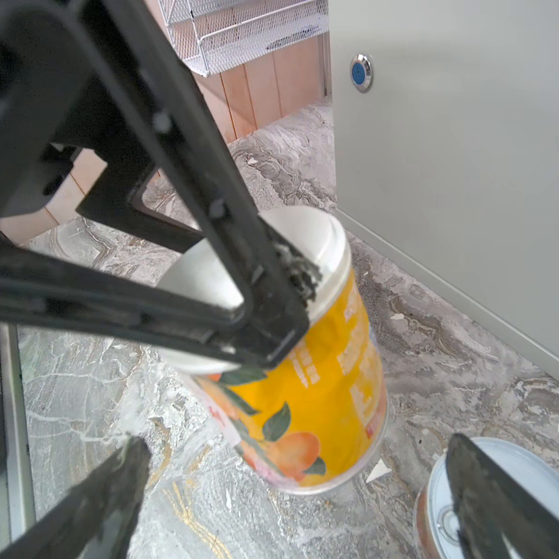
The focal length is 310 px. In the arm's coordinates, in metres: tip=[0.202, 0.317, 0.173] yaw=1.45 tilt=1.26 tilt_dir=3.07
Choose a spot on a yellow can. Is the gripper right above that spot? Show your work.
Yellow can: pixel (304, 387)
Where the gripper would land: (290, 451)
Gap right in the picture: about 0.007 m
Gap up in the picture: about 0.007 m
Picture right, in the arm's axes = (cos(yaw), sin(yaw)) = (cos(1.45), sin(1.45)) = (0.121, 0.993)
Picture up, in the arm's axes = (-sin(yaw), cos(yaw)) = (-0.993, 0.121)
Move = gap right * picture right + gap up * picture up = 0.007 * (0.121, 0.993) + 0.007 * (-0.993, 0.121) = (-0.006, 0.008) m
New position = tip + move = (0.202, 0.317) + (-0.006, 0.008) = (0.196, 0.325) m
Distance to move = sqrt((-0.006)^2 + 0.008^2) = 0.010 m
Lined up (within 0.02 m)? 0.010 < 0.02, so yes
